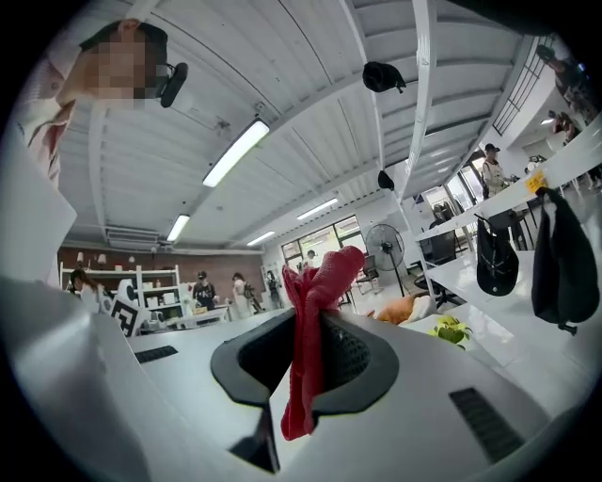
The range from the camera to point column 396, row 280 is 3.22m.
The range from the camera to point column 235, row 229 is 3.73m.
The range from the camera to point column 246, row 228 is 3.89m.
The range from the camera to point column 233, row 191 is 2.36m.
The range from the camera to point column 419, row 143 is 0.49m.
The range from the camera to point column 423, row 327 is 0.39m.
